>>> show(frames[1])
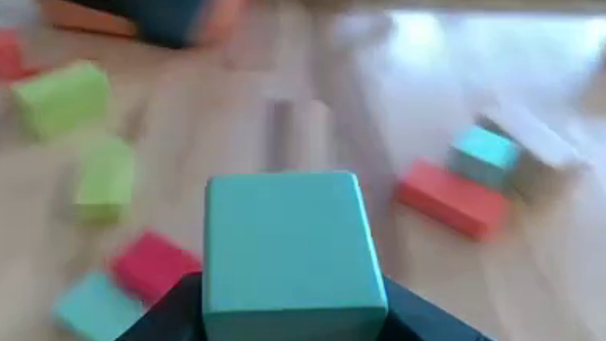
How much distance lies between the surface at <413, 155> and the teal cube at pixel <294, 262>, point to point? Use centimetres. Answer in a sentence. As the crow flies, the surface at <413, 155> to the teal cube at pixel <294, 262> is 29 cm.
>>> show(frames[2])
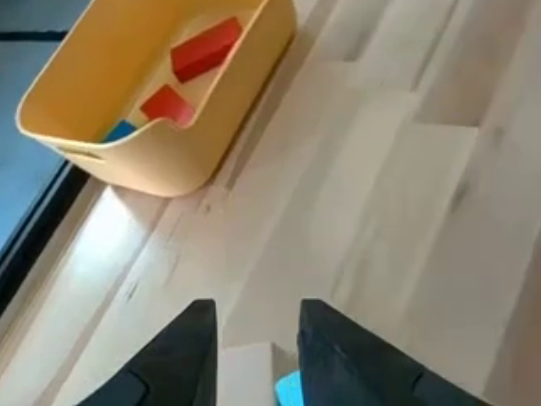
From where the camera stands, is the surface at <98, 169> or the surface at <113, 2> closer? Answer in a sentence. Of the surface at <98, 169> and the surface at <113, 2>, the one in front from the camera's view is the surface at <98, 169>.
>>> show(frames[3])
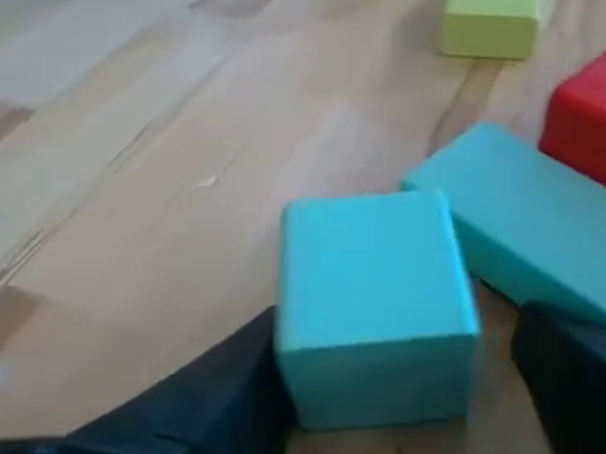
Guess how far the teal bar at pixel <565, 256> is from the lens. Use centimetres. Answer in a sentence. From the lens, the teal bar at pixel <565, 256> is about 9 cm away.
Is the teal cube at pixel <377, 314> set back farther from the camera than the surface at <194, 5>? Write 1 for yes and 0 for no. 0
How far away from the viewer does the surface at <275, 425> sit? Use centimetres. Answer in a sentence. The depth of the surface at <275, 425> is 9 cm.
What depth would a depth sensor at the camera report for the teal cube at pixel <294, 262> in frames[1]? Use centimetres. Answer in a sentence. The scene depth at the teal cube at pixel <294, 262> in frames[1] is 8 cm.
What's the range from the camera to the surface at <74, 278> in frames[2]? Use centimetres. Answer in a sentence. The distance from the camera to the surface at <74, 278> in frames[2] is 38 cm.
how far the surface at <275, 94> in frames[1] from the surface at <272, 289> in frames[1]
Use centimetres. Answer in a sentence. The estimated distance from the surface at <272, 289> in frames[1] to the surface at <275, 94> in frames[1] is 33 cm.
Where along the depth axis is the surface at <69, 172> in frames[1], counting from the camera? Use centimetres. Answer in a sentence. The surface at <69, 172> in frames[1] is at a depth of 32 cm.
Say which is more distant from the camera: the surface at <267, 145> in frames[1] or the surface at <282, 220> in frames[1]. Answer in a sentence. Of the two, the surface at <267, 145> in frames[1] and the surface at <282, 220> in frames[1], the farther is the surface at <267, 145> in frames[1].
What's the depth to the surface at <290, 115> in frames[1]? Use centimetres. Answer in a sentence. The camera sees the surface at <290, 115> in frames[1] at a depth of 39 cm.
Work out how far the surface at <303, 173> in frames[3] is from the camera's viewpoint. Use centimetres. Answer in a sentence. The range from the camera to the surface at <303, 173> in frames[3] is 13 cm.
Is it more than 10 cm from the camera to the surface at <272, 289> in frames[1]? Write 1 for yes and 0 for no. 0
